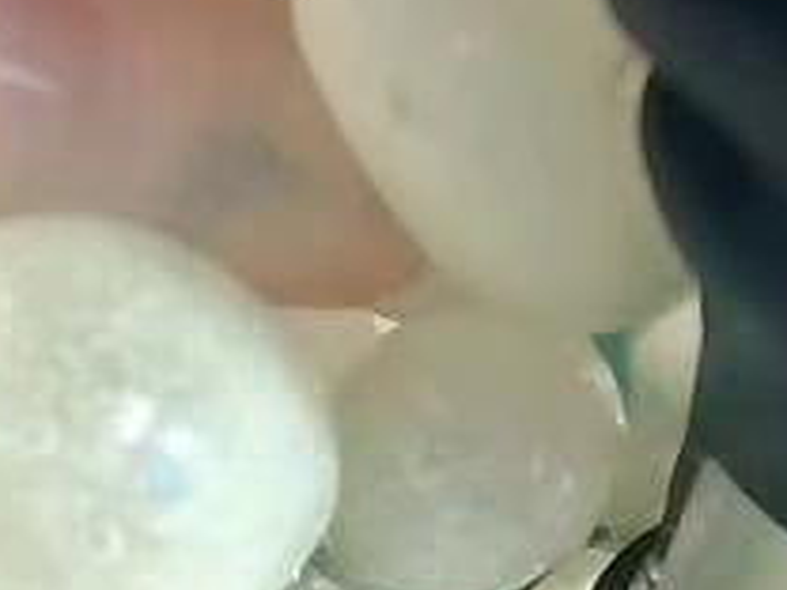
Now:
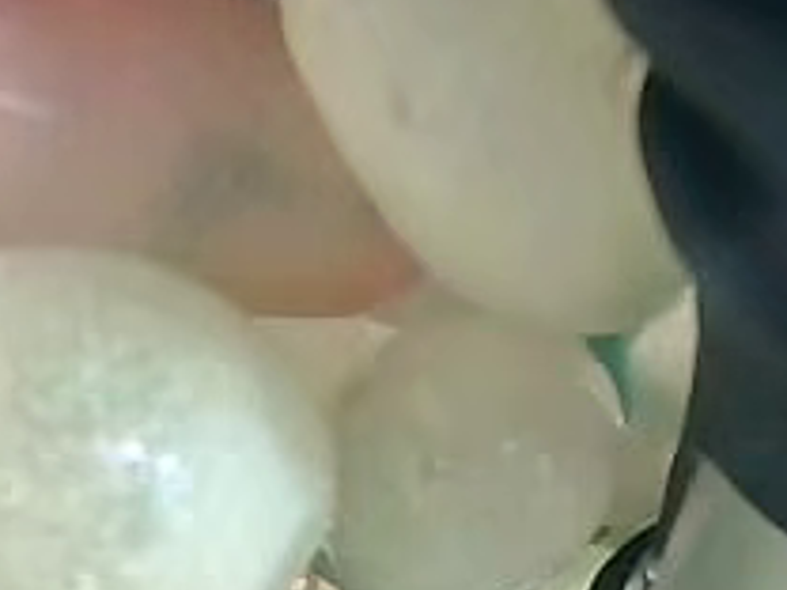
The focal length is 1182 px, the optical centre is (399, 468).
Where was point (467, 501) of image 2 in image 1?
moved
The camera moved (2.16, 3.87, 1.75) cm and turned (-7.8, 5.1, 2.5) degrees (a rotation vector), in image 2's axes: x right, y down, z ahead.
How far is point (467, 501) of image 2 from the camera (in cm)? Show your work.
Match in image 1: it moved, so can't triangulate
Estimated depth ≈ 8.6 cm
